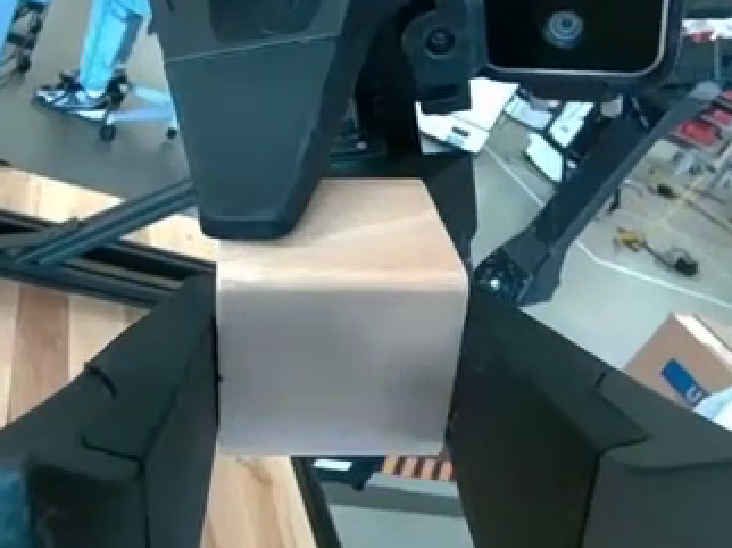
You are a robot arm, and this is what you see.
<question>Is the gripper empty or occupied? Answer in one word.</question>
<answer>Occupied</answer>
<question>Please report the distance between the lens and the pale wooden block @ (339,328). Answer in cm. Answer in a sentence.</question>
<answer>From where the picture was taken, the pale wooden block @ (339,328) is about 9.3 cm away.</answer>
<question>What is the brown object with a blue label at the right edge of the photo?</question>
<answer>It is a cardboard box.</answer>
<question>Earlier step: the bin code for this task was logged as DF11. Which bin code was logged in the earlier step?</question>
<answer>Bin code DF11</answer>
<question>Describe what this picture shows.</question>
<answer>A black gripper holds a pale wooden block between its jaws, with a wooden surface, a cluttered floor and part of a person's leg in the background.</answer>
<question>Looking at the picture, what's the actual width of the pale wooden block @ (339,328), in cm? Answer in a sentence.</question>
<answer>To grasp the pale wooden block @ (339,328), the gripper must open about 3.0 cm.</answer>
